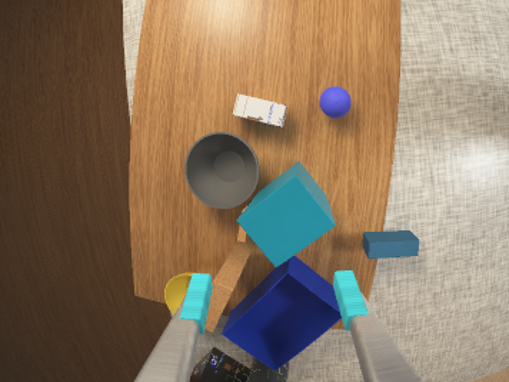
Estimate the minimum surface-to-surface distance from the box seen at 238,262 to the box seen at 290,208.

3.8 centimeters

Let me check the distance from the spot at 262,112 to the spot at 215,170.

11.7 centimeters

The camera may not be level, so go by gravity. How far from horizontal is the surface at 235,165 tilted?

1 degree

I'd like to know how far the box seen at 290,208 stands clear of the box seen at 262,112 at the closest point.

5.2 centimeters

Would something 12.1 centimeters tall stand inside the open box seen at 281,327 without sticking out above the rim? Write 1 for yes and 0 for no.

0

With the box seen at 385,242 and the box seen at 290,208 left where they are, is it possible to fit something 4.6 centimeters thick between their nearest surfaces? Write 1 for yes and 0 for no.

1

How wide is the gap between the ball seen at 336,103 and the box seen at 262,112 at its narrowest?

4.4 centimeters

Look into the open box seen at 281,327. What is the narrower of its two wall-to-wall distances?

10.3 centimeters

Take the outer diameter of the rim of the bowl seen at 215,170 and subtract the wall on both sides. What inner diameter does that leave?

9.7 centimeters

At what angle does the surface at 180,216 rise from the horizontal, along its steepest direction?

0 degrees

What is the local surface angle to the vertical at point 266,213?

90 degrees

